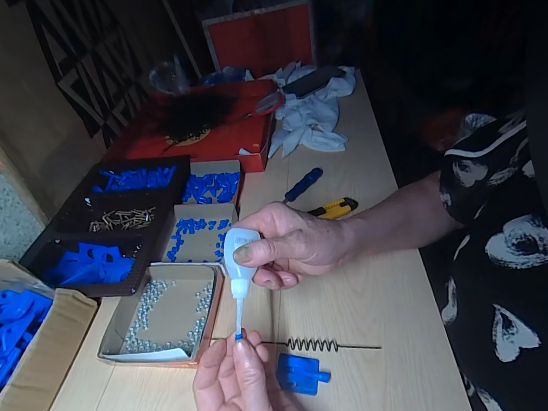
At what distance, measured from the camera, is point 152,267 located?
1.257 feet

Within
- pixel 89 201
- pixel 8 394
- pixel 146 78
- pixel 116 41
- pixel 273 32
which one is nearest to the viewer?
pixel 8 394

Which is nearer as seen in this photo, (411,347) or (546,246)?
(546,246)

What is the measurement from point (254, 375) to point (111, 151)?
57.4cm

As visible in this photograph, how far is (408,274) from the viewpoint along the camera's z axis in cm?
37.5

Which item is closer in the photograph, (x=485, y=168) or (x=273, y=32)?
(x=485, y=168)

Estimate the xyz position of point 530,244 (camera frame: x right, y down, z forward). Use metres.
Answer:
(0.212, 0.032, 0.232)

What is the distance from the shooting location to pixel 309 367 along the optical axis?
0.304 metres

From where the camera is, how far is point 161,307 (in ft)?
1.250

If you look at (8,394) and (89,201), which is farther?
(89,201)

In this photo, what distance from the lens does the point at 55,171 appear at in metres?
0.454

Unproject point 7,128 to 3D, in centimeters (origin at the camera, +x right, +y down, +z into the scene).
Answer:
(-35.3, -10.2, 37.1)

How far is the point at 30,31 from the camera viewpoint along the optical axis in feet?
1.383

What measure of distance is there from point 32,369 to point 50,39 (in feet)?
1.601

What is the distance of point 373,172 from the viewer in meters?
0.540

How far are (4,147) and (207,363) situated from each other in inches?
15.23

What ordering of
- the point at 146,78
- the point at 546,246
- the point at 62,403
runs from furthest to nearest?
the point at 146,78 → the point at 62,403 → the point at 546,246

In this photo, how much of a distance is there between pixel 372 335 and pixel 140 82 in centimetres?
75.3

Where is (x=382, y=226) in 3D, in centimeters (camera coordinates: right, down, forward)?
(12.9, 2.4, 33.4)

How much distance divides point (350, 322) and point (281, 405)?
0.132 m

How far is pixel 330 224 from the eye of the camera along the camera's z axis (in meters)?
0.294

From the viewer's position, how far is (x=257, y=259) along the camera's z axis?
0.254 meters

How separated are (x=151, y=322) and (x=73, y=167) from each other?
321 mm
